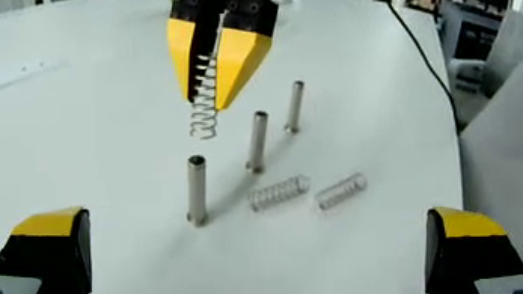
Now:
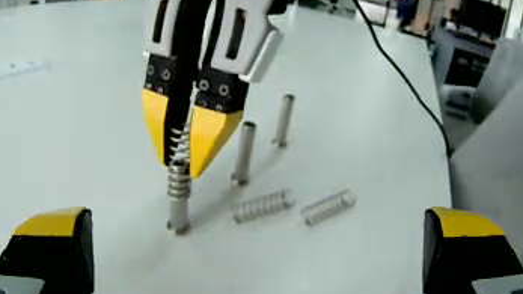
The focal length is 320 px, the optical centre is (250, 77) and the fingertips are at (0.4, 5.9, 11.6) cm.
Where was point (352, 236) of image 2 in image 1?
[363, 222]
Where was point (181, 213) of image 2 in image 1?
[199, 203]
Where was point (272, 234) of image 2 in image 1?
[286, 221]
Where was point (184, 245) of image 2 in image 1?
[201, 236]
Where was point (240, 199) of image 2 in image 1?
[256, 187]
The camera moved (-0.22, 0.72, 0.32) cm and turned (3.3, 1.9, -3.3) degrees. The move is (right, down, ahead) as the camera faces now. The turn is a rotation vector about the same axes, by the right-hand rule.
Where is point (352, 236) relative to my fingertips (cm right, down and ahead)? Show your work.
Same point in image 1: (363, 222)
Lens distortion: too large to triangulate
Depth ≈ 22.4 cm
Right of the camera ≈ 8.1 cm
Down from the camera ≈ 12.7 cm
From the fingertips = (right, down, depth) - fingertips = (8.1, 12.7, 22.4) - (0.4, 5.9, 11.6) = (7.7, 6.8, 10.8) cm
Between the fingers? no
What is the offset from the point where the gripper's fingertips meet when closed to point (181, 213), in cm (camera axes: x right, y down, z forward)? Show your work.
Same point in image 1: (199, 203)
Lens distortion: too large to triangulate
Depth ≈ 19.6 cm
Right of the camera ≈ -4.6 cm
Down from the camera ≈ 9.1 cm
From the fingertips = (right, down, depth) - fingertips = (-4.6, 9.1, 19.6) - (0.4, 5.9, 11.6) = (-5.0, 3.2, 8.0) cm
Between the fingers? no
